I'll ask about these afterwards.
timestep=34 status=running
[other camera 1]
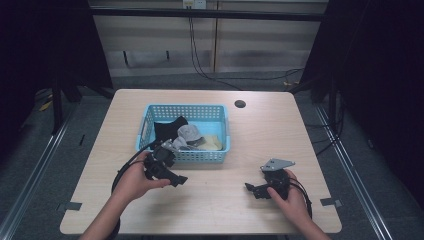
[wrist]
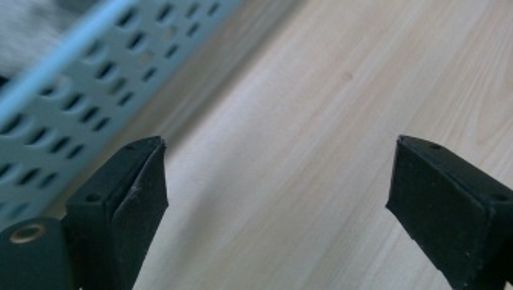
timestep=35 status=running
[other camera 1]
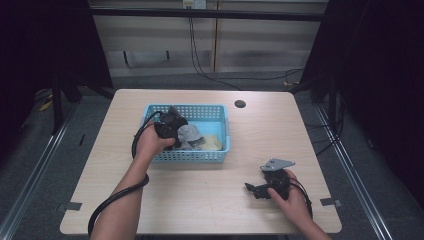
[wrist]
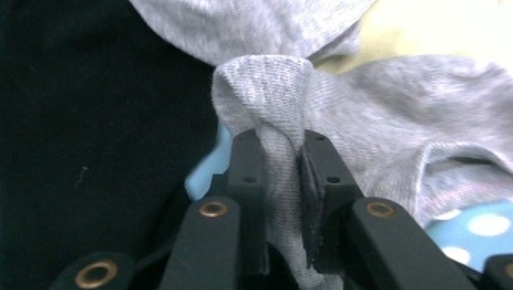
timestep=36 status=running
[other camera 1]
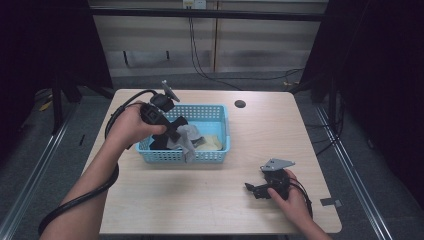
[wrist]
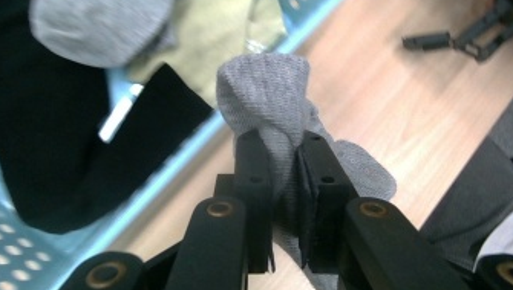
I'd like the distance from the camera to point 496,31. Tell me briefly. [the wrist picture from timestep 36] It's about 32.3cm away.
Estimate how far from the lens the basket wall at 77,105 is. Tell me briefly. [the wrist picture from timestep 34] It's 11.1cm away.
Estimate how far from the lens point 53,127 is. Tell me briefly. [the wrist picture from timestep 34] Point 53,127 sits about 10.8cm away.
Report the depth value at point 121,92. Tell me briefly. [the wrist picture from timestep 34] 13.4cm or so.
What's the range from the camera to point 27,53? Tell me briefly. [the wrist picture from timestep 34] Approximately 15.0cm.
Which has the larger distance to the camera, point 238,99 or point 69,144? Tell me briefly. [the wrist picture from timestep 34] point 238,99
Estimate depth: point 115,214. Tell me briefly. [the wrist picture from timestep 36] It's roughly 23.7cm from the lens.
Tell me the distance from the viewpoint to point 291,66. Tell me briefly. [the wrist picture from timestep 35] 9.5cm.
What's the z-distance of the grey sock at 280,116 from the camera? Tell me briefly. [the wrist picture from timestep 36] About 9.8cm from the camera.
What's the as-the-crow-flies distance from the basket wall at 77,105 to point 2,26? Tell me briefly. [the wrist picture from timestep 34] I'd say 7.8cm.
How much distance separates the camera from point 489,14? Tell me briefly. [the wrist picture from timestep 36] The camera is 28.9cm from point 489,14.
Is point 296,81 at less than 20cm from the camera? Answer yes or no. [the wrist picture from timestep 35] yes
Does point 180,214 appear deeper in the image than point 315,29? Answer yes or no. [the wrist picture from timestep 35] yes
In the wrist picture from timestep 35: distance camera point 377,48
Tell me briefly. Its depth is about 14.6cm.
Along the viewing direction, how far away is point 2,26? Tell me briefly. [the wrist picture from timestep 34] Estimated at 14.7cm.
